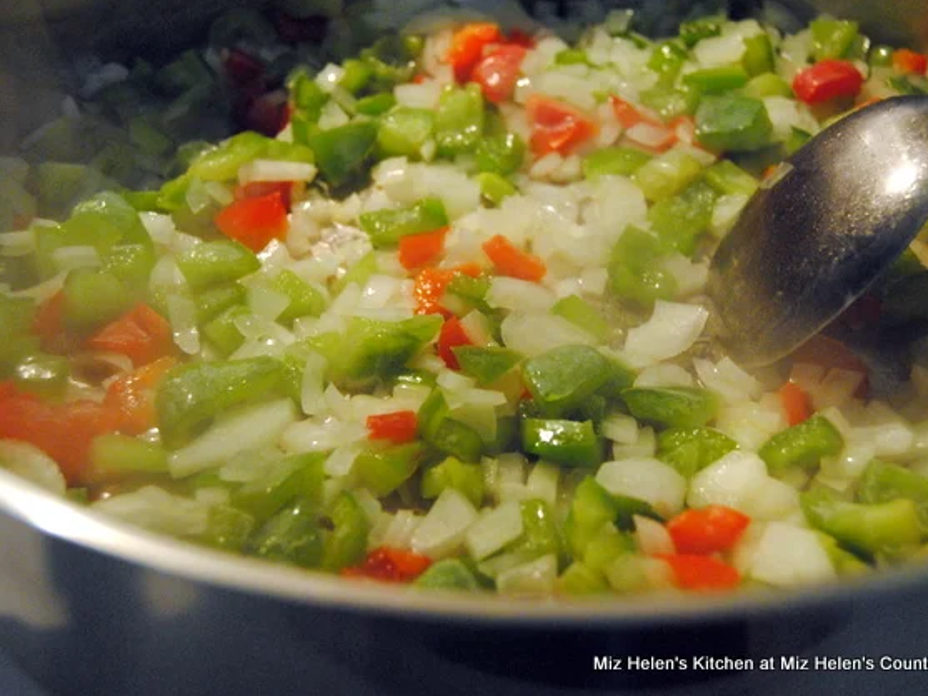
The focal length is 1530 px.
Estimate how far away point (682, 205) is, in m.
0.281
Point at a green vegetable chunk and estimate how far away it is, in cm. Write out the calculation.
Pixel: (210, 393)
Endpoints: (159, 417), (280, 363)
Span in the image = √((280 - 159)² + (417 - 363)²) = 133 px
Physical span ≈ 2.1 cm
Depth = focal length · physical span / span in the image = 1530 · 2.1 / 133 = 24.2 cm
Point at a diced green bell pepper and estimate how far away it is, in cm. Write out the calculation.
Pixel: (374, 348)
Endpoints: (329, 360), (442, 323)
Span in the image = √((442 - 329)² + (360 - 323)²) = 119 px
Physical span ≈ 1.9 cm
Depth = focal length · physical span / span in the image = 1530 · 1.9 / 119 = 24.4 cm
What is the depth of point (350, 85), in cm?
30.9
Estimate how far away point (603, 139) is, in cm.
29.9
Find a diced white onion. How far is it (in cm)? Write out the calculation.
Pixel: (645, 483)
Endpoints: (600, 468), (683, 497)
Span in the image = √((683 - 600)² + (497 - 468)²) = 88 px
Physical span ≈ 1.3 cm
Depth = focal length · physical span / span in the image = 1530 · 1.3 / 88 = 22.6 cm
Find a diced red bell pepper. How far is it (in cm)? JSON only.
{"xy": [52, 428], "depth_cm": 23.6}
